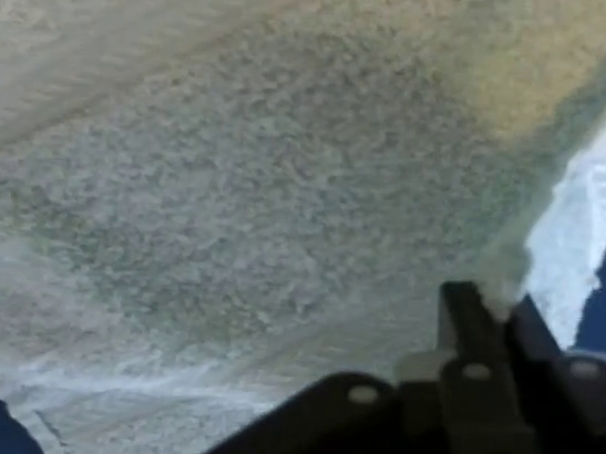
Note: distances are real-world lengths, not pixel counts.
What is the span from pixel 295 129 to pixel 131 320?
3.01 inches

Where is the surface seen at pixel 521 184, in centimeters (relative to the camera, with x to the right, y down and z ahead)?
(5.6, -1.1, 20.5)

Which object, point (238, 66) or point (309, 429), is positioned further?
point (238, 66)

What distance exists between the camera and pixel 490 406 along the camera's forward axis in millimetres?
117

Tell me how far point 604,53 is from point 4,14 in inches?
5.79

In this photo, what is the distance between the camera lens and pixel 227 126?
0.21m

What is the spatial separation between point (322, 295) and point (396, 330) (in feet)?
0.07

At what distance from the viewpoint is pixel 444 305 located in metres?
0.16

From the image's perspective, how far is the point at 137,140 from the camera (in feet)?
0.71

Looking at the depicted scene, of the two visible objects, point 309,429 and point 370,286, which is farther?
point 370,286

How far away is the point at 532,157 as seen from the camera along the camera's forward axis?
0.20 meters

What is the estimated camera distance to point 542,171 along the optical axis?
0.665 feet

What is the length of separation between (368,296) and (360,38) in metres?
0.07

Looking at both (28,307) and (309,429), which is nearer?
(309,429)

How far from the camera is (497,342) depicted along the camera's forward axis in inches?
5.48

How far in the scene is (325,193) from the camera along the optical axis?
0.702 ft

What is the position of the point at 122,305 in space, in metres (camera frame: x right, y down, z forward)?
(-0.051, 0.022, 0.235)

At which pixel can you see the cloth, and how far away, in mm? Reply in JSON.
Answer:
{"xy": [160, 154], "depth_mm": 216}
